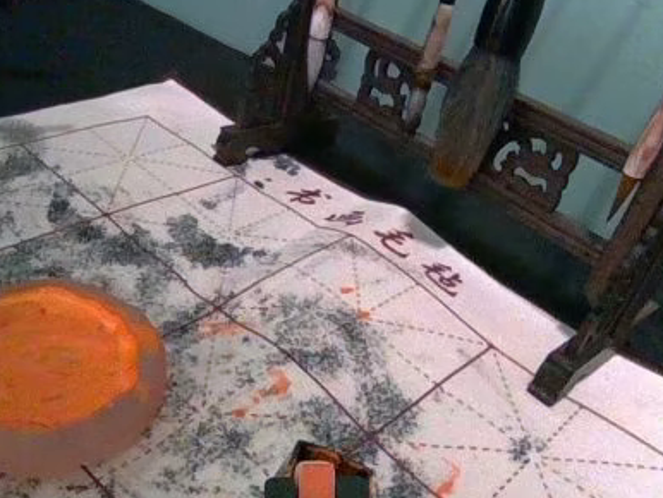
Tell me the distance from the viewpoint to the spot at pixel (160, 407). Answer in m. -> ~0.26 m
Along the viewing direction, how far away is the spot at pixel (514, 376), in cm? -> ~33 cm
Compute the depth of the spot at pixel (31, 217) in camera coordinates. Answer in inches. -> ~14 in
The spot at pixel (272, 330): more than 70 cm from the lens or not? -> No
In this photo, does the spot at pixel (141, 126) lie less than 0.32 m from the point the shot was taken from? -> No
